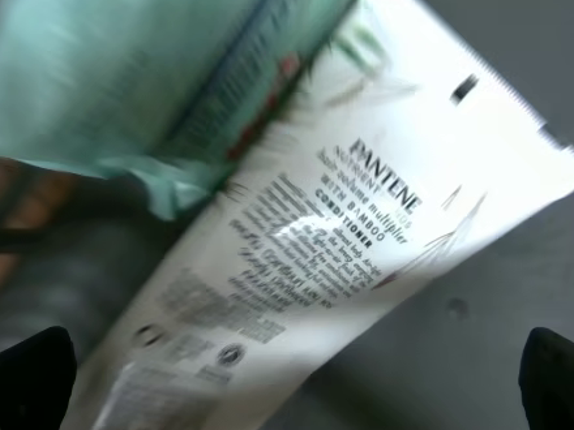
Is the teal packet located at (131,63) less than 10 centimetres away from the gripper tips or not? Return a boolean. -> true
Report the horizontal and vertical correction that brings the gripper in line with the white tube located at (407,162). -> right 3 centimetres, up 3 centimetres
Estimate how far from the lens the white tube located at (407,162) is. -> approximately 11 centimetres
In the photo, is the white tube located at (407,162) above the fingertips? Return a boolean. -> true
